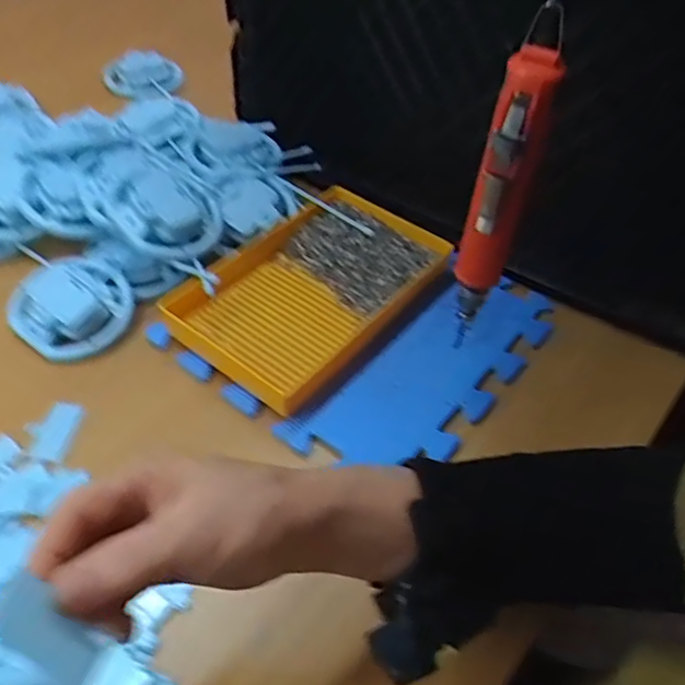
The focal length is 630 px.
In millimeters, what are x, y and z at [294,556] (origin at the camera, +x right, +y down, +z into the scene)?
(-23, 102, 301)

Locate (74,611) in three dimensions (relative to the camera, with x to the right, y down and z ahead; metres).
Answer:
(-0.102, 0.103, 0.240)

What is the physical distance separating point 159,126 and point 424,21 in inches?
13.32

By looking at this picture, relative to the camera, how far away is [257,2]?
0.647 metres

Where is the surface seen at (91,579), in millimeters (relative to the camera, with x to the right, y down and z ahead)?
(-98, 92, 244)

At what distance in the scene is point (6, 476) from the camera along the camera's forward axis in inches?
18.29

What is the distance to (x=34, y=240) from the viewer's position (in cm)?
61.6

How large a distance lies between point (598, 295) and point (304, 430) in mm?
335

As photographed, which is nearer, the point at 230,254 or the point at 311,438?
the point at 311,438

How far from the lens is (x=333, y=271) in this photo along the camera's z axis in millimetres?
612

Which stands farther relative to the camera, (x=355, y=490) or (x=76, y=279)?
(x=76, y=279)

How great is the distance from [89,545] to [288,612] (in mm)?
181

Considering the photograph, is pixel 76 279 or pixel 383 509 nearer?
pixel 383 509

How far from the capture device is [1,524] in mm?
439

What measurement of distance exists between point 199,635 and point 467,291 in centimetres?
30.0

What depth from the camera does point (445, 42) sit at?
0.550m

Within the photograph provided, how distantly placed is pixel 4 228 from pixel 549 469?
548mm

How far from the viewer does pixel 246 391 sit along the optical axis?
519 millimetres

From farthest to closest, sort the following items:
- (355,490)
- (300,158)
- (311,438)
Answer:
(300,158), (311,438), (355,490)

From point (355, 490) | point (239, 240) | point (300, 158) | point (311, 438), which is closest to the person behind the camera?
point (355, 490)

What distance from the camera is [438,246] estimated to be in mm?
638

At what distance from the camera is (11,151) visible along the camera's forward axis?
27.77 inches

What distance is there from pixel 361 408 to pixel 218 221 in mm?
242
